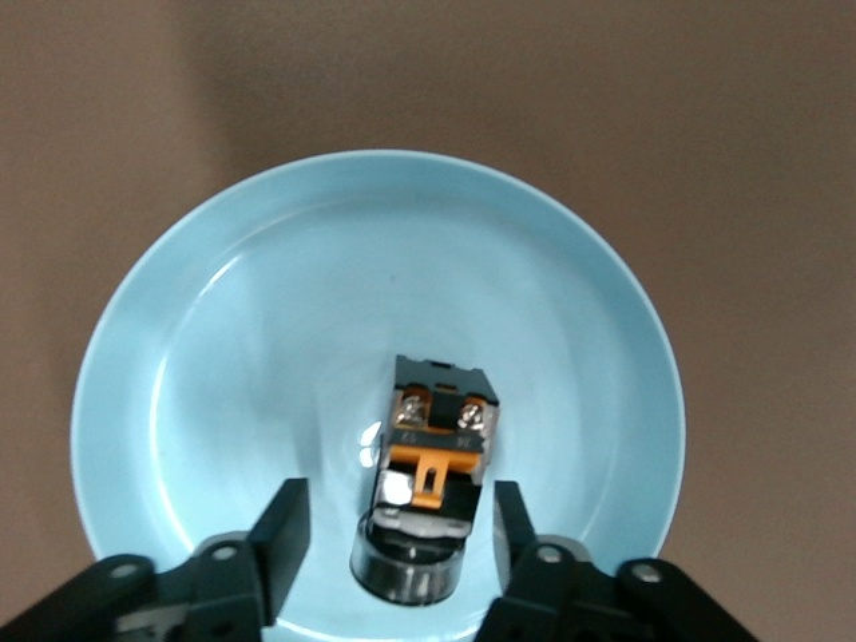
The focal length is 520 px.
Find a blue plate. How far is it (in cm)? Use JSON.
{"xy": [236, 373], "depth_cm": 16.3}
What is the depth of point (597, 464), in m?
0.18
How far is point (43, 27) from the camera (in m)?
0.15
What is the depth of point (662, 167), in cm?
16.7
